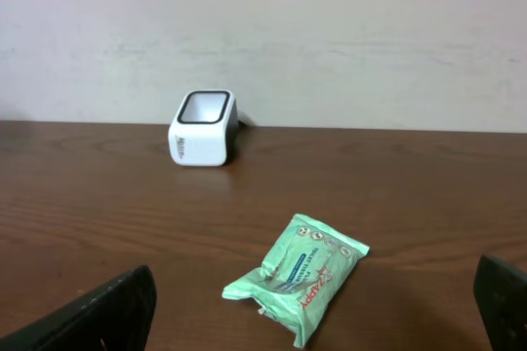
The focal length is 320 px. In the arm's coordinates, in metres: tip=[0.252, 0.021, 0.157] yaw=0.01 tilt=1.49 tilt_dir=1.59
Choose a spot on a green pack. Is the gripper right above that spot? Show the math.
Green pack: pixel (293, 286)
Going straight down, the gripper lands: below the picture
Error right in the picture ≈ -0.016 m
Error up in the picture ≈ 0.114 m
Picture right, in the arm's axes = (cos(yaw), sin(yaw)) = (cos(0.01), sin(0.01)) = (1.000, 0.010)
Picture up, in the arm's axes = (-sin(yaw), cos(yaw)) = (-0.010, 1.000)
Move = error right * picture right + error up * picture up = -0.016 * (1.000, 0.010) + 0.114 * (-0.010, 1.000) = (-0.017, 0.114) m
New position = tip + move = (0.252, 0.021) + (-0.017, 0.114) = (0.235, 0.135) m
Length of the move = sqrt((-0.017)^2 + 0.114^2) = 0.115 m
Lined up (within 0.02 m)? 0.115 >= 0.02, so no
